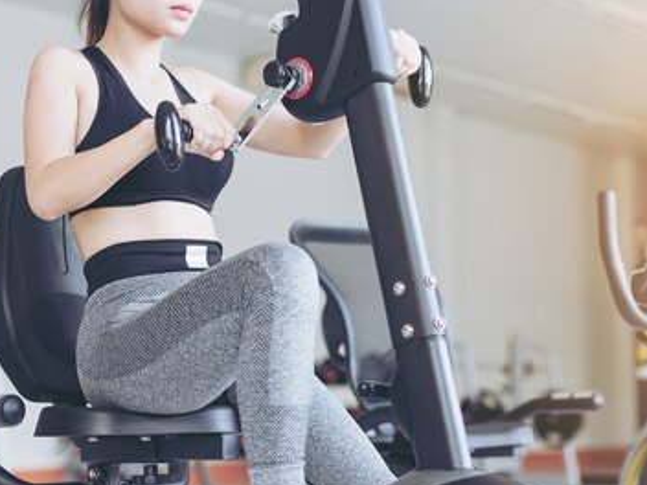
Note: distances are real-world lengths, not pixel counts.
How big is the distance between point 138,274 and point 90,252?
9 centimetres

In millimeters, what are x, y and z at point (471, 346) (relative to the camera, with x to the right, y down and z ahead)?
(1192, 837, 9441)

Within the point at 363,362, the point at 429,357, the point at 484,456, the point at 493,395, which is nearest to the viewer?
the point at 429,357

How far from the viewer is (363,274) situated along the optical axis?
10.3 ft

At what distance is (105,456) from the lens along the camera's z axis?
62.3 inches

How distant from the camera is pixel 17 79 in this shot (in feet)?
22.9

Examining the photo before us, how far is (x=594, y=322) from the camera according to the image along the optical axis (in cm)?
1076

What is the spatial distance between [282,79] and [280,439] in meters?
0.42

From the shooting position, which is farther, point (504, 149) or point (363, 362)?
point (504, 149)

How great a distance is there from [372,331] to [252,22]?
4.25 meters

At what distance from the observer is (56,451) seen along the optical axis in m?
6.60

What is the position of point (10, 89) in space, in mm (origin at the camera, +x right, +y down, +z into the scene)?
(-1800, -885, 6914)

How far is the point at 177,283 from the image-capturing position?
156cm

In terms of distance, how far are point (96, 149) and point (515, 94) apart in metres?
7.67

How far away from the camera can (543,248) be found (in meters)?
10.4

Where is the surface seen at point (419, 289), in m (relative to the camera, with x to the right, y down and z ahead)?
(0.11, 0.05, 1.35)

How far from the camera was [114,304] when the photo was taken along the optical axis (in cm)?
154

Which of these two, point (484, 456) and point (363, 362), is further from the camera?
point (363, 362)

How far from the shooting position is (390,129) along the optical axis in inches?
55.0

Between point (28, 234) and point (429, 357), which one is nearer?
point (429, 357)

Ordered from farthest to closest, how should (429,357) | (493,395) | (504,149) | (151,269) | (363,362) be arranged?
(504,149), (493,395), (363,362), (151,269), (429,357)

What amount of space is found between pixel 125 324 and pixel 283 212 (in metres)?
6.48

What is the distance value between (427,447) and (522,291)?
889cm
